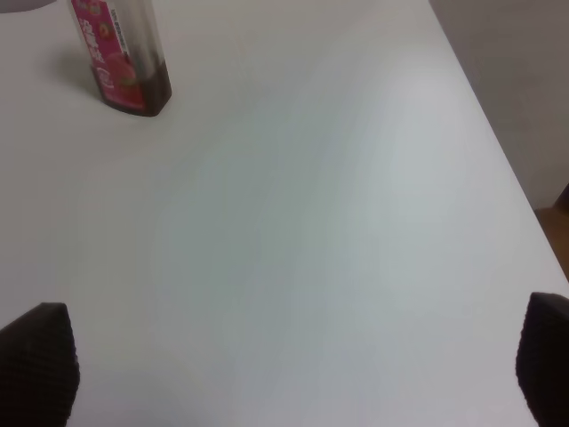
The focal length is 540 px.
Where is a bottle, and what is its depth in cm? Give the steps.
Pixel: (119, 30)
Opposite edges: (91, 63), (161, 46)
Span in the image = sqrt((161 - 91)^2 + (63 - 46)^2) = 72 px
Real span: about 5.7 cm
Depth = focal length * real span / span in the image = 540 * 5.7 / 72 = 42.8 cm
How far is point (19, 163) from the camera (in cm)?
41.4
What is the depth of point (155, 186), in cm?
40.6
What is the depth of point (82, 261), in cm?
36.0
